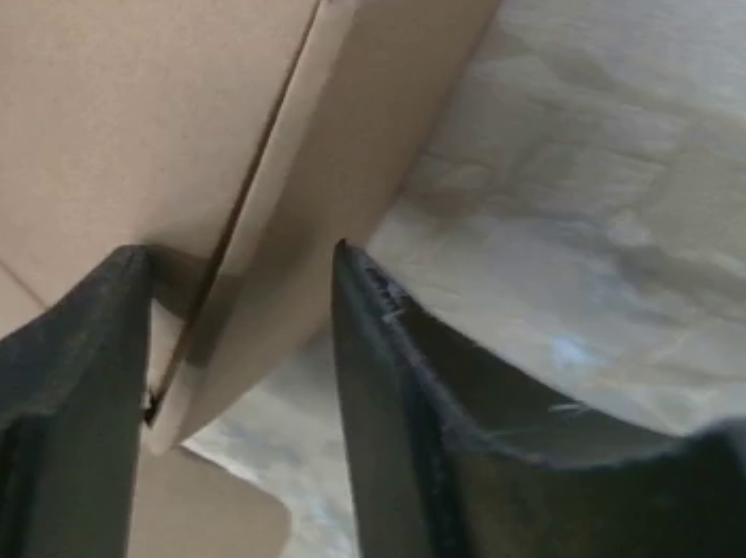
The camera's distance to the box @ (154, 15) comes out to twelve centimetres.
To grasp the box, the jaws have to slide left.
